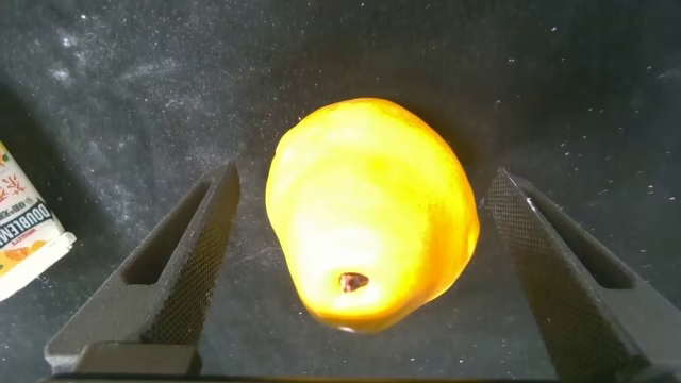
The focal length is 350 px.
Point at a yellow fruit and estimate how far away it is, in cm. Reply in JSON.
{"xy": [369, 200], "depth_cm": 8.9}
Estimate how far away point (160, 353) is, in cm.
6.3
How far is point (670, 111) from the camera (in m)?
0.120
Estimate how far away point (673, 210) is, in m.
0.136
